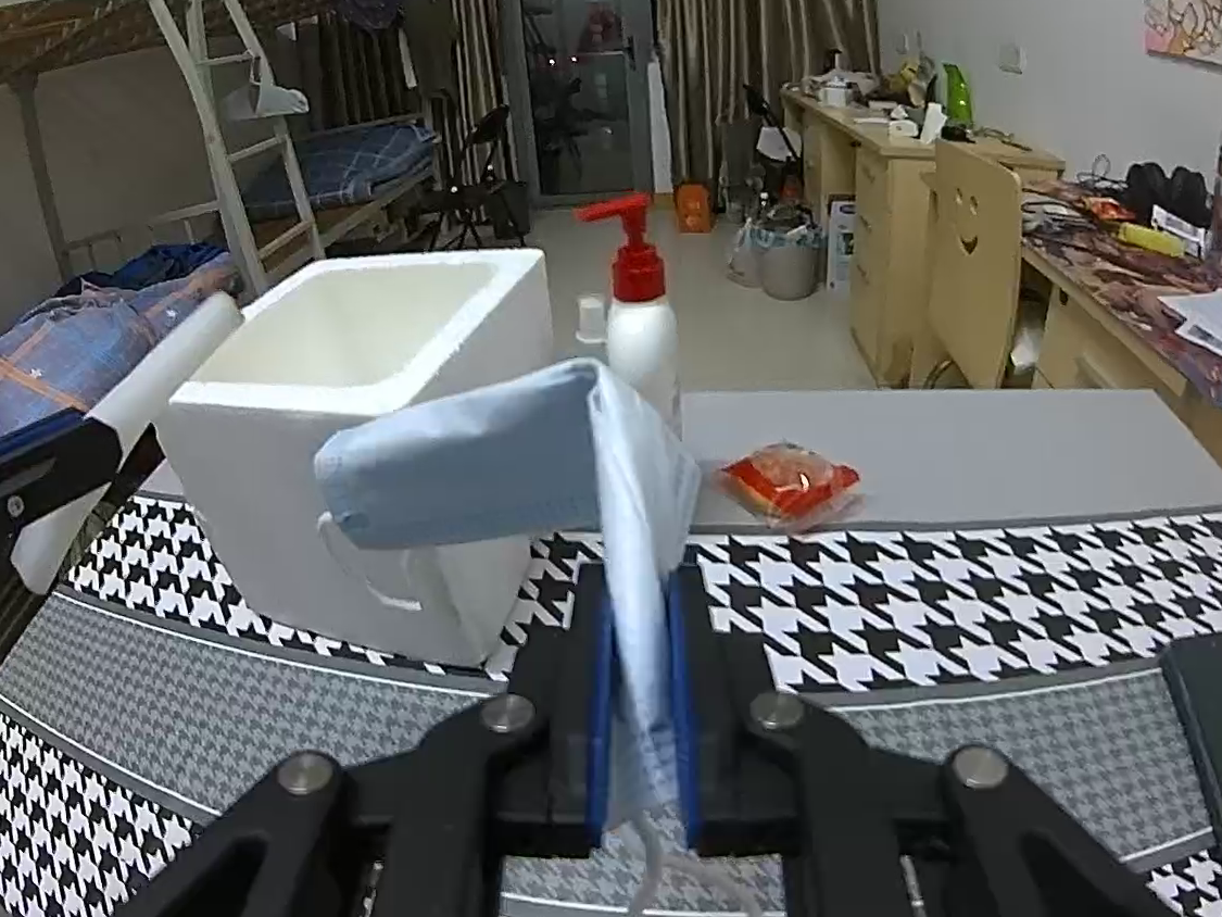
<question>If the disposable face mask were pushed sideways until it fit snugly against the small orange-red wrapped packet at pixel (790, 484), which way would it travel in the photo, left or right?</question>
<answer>right</answer>
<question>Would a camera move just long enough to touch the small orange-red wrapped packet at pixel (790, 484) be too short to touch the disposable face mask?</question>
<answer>no</answer>
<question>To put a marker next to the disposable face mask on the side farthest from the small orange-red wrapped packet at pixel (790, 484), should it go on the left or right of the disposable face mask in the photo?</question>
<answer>left</answer>
